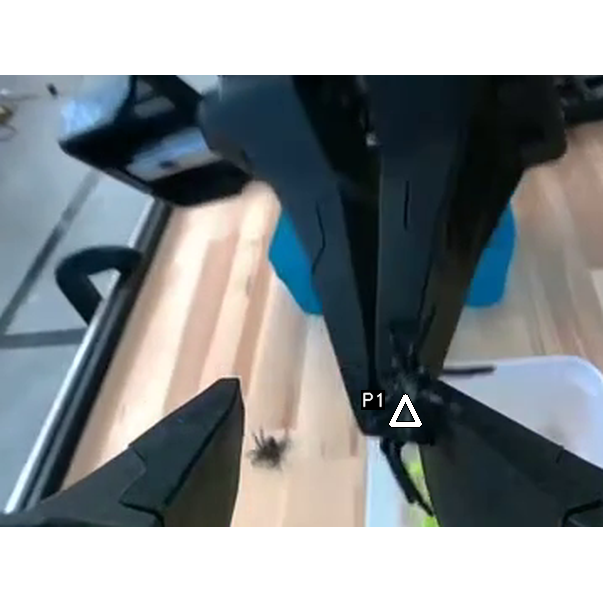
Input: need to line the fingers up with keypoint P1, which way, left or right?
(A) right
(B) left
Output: (A)
